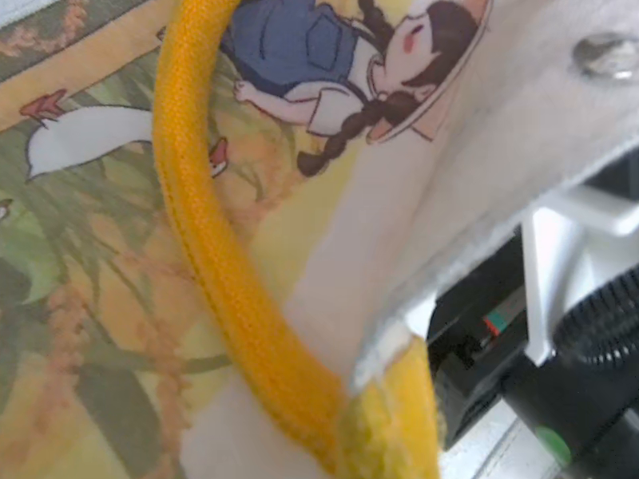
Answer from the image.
[INFO] dist the point at 265,49 to the point at 254,5 (inches): 0.7
[INFO] dist the point at 359,21 to the point at 246,41 (inches): 2.2
[INFO] dist the point at 4,78 to the point at 587,408 (inches): 11.3
[INFO] camera range to the point at 587,408 (inches): 6.1
